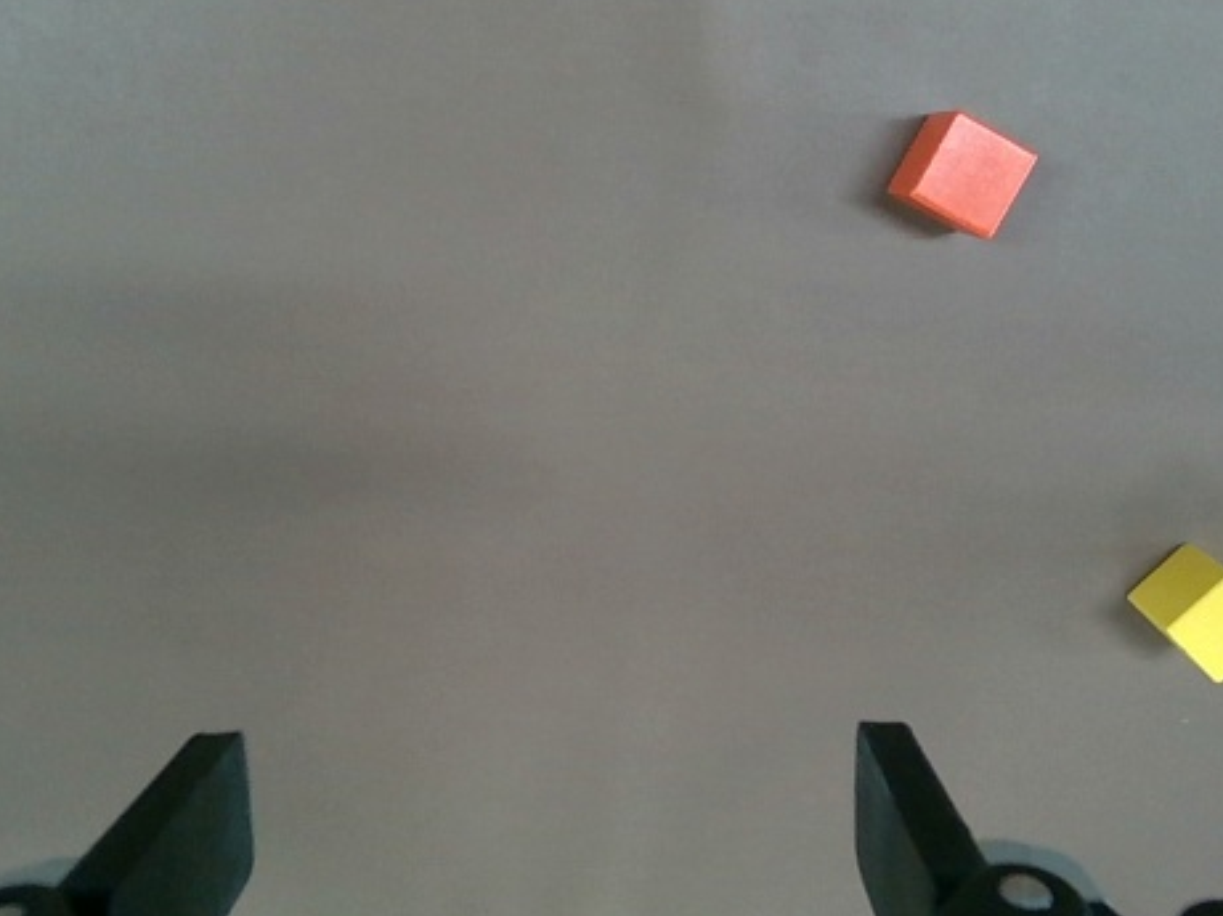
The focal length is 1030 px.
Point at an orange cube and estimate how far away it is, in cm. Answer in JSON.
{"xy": [966, 171], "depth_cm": 51.8}
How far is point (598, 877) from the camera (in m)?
0.65
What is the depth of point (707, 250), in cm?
57.1
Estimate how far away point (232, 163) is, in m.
0.56
